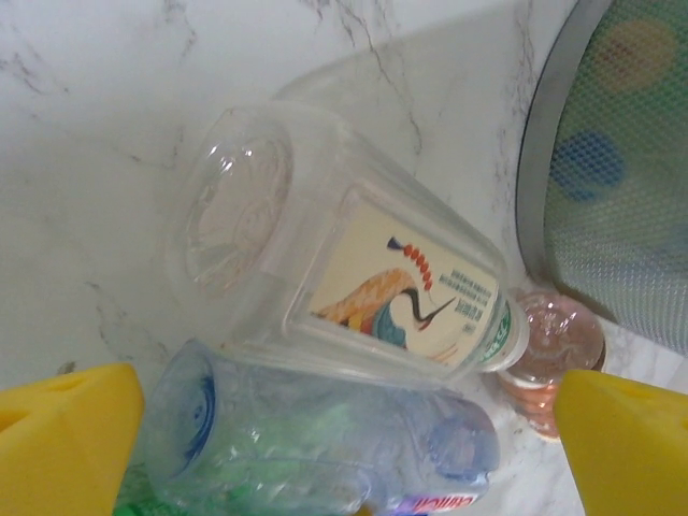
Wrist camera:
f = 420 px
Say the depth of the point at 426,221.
About 104 millimeters.
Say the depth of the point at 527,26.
About 194 millimeters.
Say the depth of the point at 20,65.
About 95 millimeters.
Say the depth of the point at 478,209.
About 216 millimeters.
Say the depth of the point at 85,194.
About 110 millimeters.
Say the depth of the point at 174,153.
About 121 millimeters.
